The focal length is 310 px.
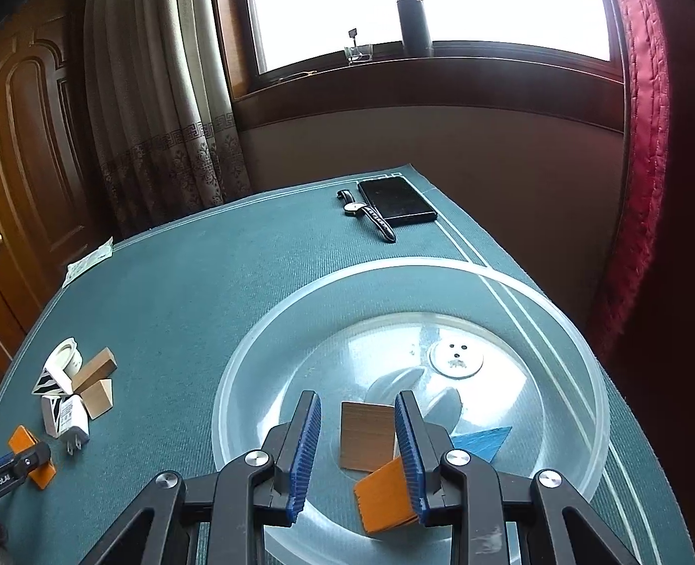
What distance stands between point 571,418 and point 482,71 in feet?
2.080

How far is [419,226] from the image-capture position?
0.358m

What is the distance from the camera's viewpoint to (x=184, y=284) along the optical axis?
341mm

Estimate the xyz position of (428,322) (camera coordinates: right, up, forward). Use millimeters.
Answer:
(61, -30, 229)

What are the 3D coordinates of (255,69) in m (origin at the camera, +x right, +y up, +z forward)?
(-0.296, 0.690, 0.790)

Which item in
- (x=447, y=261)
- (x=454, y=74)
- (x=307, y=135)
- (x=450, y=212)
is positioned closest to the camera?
(x=447, y=261)

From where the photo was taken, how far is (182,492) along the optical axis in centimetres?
5.7

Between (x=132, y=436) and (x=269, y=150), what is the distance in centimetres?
84.3

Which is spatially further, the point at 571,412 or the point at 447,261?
the point at 447,261

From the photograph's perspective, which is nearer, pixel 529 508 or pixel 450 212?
pixel 529 508

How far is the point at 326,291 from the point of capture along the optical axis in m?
0.234

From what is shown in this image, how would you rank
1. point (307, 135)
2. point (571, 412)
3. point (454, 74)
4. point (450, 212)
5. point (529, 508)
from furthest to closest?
point (307, 135) > point (454, 74) > point (450, 212) > point (571, 412) > point (529, 508)

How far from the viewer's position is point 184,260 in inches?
15.54

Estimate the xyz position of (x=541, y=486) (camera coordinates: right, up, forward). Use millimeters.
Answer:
(50, -51, 55)

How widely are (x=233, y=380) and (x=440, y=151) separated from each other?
637 millimetres

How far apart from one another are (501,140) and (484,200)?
146 mm

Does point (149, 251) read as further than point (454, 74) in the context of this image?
No

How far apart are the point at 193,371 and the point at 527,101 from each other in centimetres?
69.5

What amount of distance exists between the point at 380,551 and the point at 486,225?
68.5 centimetres

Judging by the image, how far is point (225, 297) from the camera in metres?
0.302

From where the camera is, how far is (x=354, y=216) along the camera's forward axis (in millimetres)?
406

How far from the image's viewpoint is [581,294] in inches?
23.61

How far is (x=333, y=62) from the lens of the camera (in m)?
0.667
